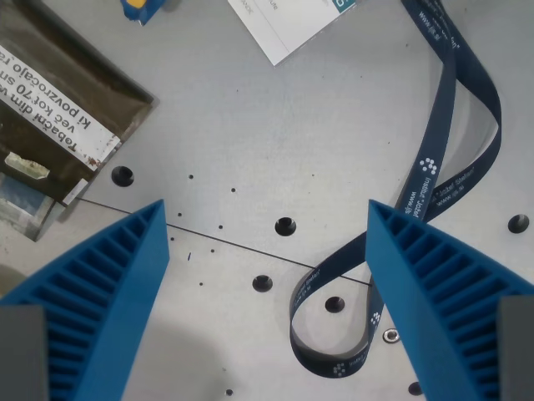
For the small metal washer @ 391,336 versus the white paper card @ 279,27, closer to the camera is the white paper card.
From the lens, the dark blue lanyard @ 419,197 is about 40.3cm away.
